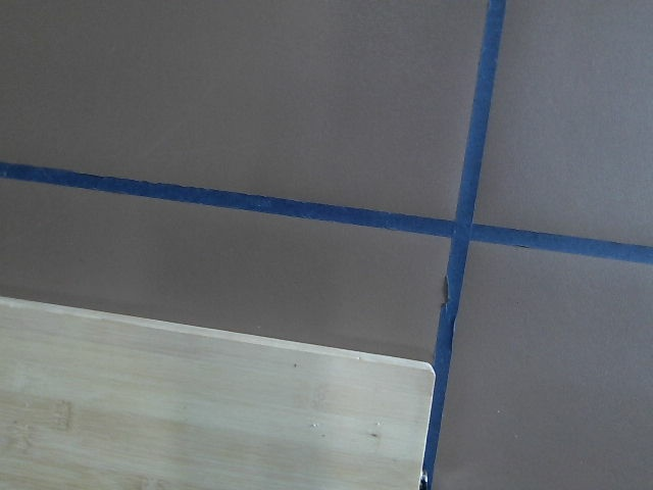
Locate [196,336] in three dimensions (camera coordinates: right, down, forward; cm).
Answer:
(-7.9, 5.6, 28.3)

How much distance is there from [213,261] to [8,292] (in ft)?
0.443

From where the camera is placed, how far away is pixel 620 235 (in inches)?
10.91

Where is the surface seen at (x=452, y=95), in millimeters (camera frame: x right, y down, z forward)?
(74, -88, 280)

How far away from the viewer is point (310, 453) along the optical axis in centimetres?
28.0

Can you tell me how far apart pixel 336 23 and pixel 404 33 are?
1.62 inches

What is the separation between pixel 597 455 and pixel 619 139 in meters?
0.189

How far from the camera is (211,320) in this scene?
294 millimetres

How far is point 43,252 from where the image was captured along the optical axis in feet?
0.981

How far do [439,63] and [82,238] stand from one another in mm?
244

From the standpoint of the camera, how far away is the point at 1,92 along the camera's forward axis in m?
0.297

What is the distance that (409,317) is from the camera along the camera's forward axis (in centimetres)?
28.6

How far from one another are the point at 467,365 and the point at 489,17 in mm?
207

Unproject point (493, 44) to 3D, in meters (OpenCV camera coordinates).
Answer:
(0.097, -0.117, 0.277)

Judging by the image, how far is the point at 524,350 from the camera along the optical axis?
0.283m

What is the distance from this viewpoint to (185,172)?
292 mm

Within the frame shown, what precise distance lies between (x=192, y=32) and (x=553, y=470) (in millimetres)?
345

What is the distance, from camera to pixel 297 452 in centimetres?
28.1
